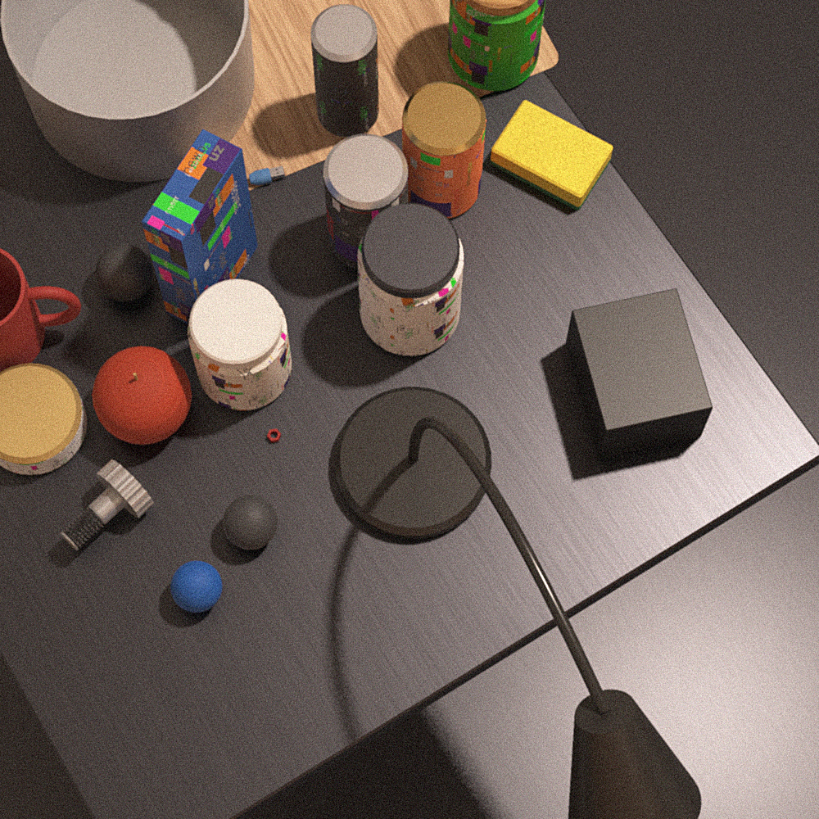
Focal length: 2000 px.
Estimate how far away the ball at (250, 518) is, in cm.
155.6
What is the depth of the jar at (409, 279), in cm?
153.4
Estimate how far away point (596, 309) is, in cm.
157.7
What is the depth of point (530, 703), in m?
2.42
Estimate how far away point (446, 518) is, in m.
1.57
